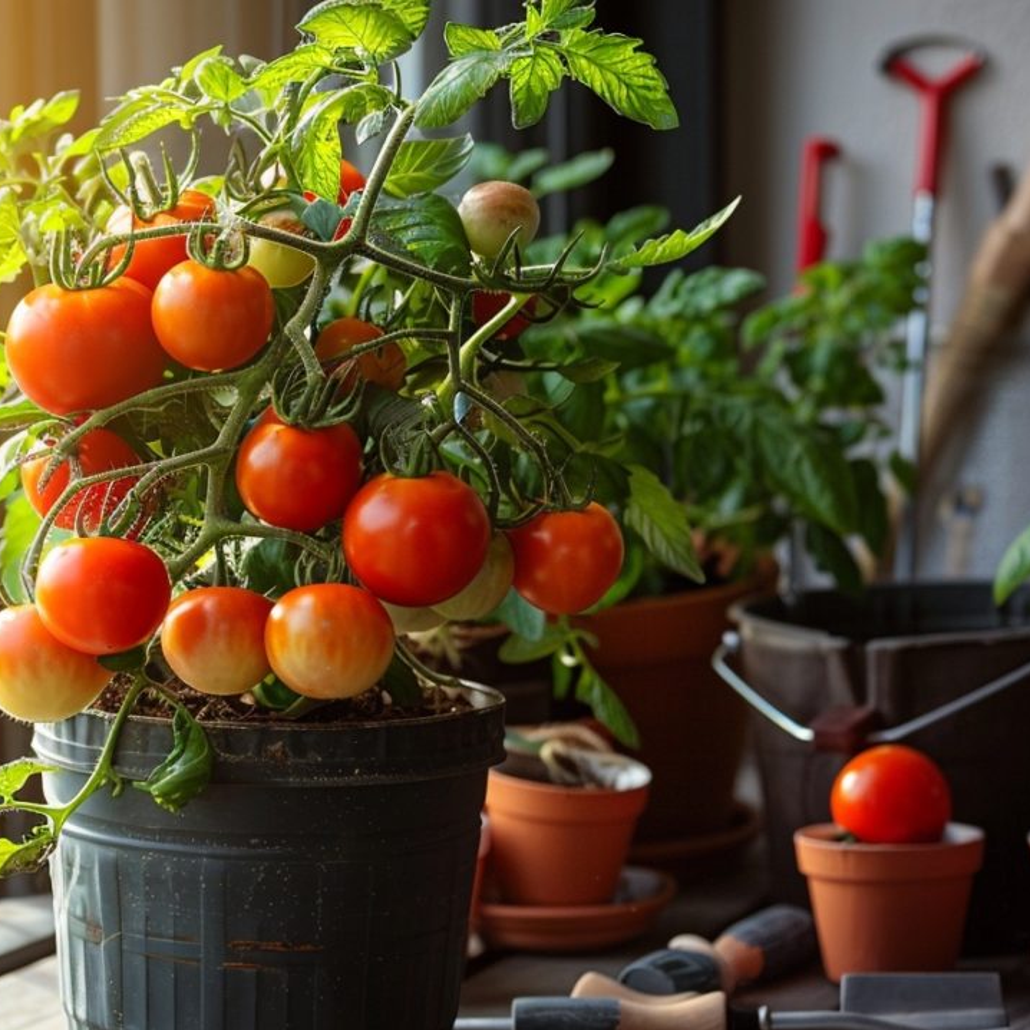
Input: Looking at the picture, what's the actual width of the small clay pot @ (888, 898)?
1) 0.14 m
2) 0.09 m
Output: 2
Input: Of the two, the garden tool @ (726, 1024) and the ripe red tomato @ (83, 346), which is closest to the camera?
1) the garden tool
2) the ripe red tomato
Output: 2
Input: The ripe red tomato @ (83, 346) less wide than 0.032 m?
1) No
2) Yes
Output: 1
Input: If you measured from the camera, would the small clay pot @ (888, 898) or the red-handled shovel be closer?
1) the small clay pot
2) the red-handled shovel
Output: 1
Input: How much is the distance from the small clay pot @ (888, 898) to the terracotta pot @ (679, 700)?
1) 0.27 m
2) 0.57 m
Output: 1
